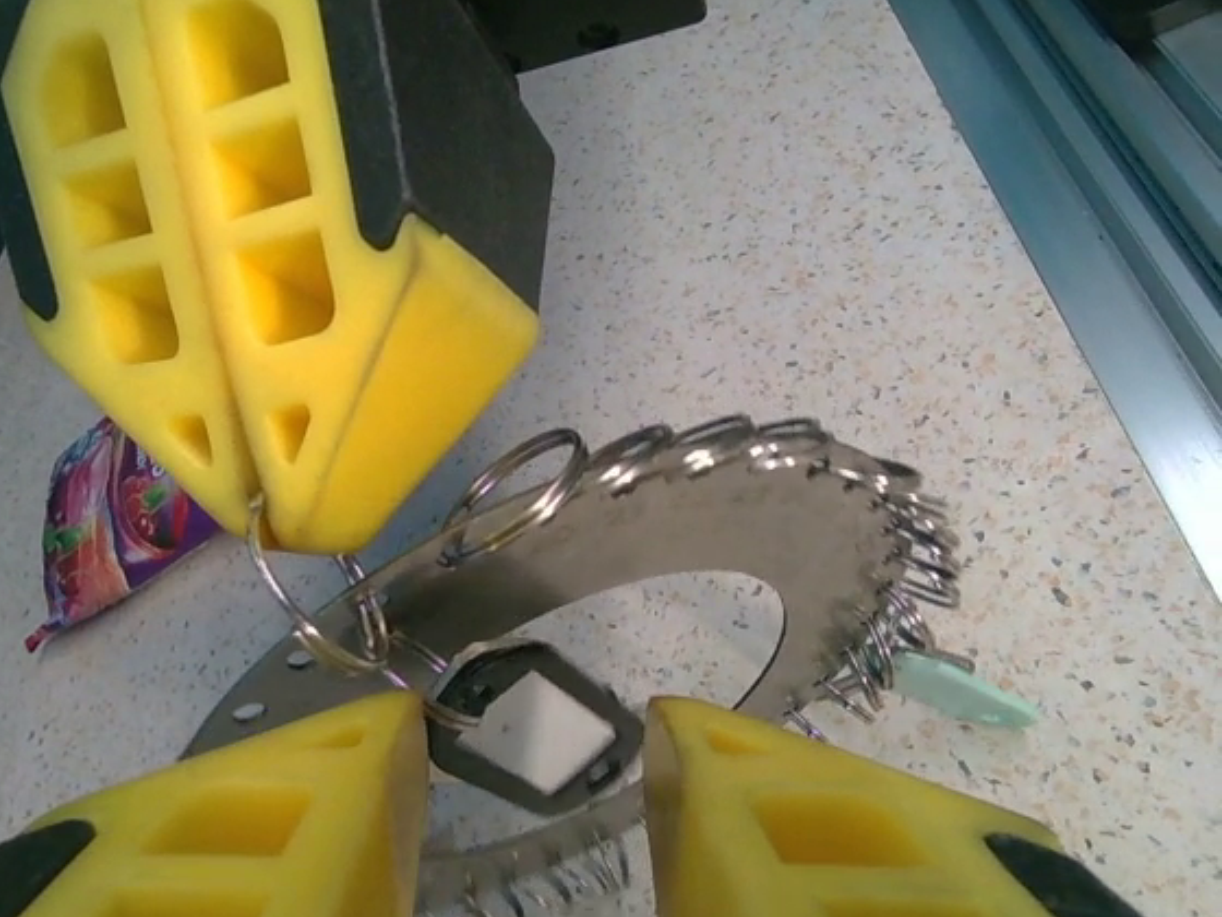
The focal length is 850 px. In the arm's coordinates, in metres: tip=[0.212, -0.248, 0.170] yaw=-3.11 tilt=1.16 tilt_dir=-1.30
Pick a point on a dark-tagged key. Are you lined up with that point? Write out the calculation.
Dark-tagged key: pixel (526, 693)
Where the gripper would land if it went straight down: (853, 909)
Gap right in the picture ≈ -0.006 m
Gap up in the picture ≈ 0.009 m
Picture right, in the arm's axes = (cos(yaw), sin(yaw)) = (cos(-3.11), sin(-3.11)) = (-1.000, -0.032)
Picture up, in the arm's axes = (-sin(yaw), cos(yaw)) = (0.032, -1.000)
Move = gap right · picture right + gap up · picture up = -0.006 · (-1.000, -0.032) + 0.009 · (0.032, -1.000) = (0.006, -0.009) m
New position = tip + move = (0.212, -0.248) + (0.006, -0.009) = (0.218, -0.257) m
Distance to move = √(0.006² + (-0.009)²) = 0.011 m
Lined up (within 0.02 m)? 0.011 < 0.02, so yes
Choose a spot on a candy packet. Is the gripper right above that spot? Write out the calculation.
Candy packet: pixel (118, 520)
Where the gripper would land if it went straight down: (853, 909)
Gap right in the picture ≈ -0.288 m
Gap up in the picture ≈ 0.166 m
Picture right, in the arm's axes = (cos(yaw), sin(yaw)) = (cos(-3.11), sin(-3.11)) = (-1.000, -0.032)
Picture up, in the arm's axes = (-sin(yaw), cos(yaw)) = (0.032, -1.000)
Move = gap right · picture right + gap up · picture up = -0.288 · (-1.000, -0.032) + 0.166 · (0.032, -1.000) = (0.293, -0.157) m
New position = tip + move = (0.212, -0.248) + (0.293, -0.157) = (0.505, -0.405) m
Distance to move = √(0.293² + (-0.157)²) = 0.332 m
Lined up (within 0.02 m)? 0.332 ≥ 0.02, so no
